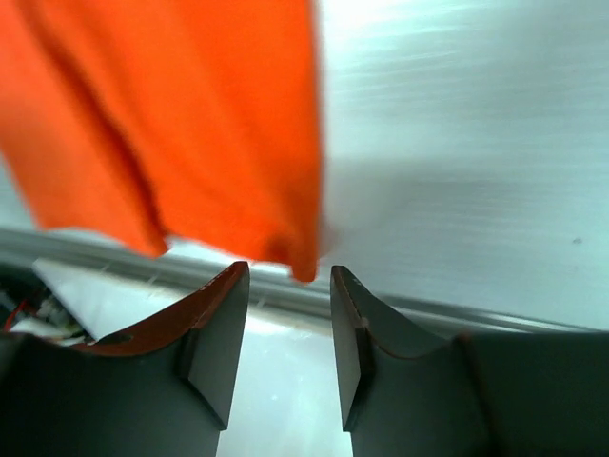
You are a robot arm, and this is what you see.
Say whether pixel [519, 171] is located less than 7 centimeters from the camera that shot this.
no
